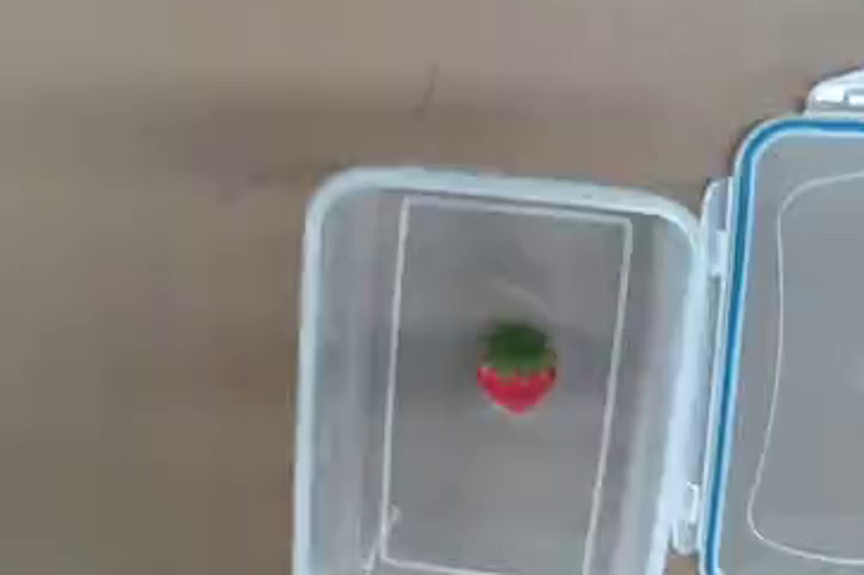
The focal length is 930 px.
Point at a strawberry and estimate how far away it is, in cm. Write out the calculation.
Position in the image: (516, 373)
Endpoints: (487, 335), (546, 394)
Span in pixels = sqrt((546 - 487)**2 + (394 - 335)**2) = 83 px
Physical span ~ 3.3 cm
Distance = focal length * physical span / span in pixels = 930 * 3.3 / 83 = 37.0 cm
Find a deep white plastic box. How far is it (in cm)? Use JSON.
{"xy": [850, 385], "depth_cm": 35.8}
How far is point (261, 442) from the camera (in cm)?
39.2
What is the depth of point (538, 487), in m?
0.384
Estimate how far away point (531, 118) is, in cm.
34.6
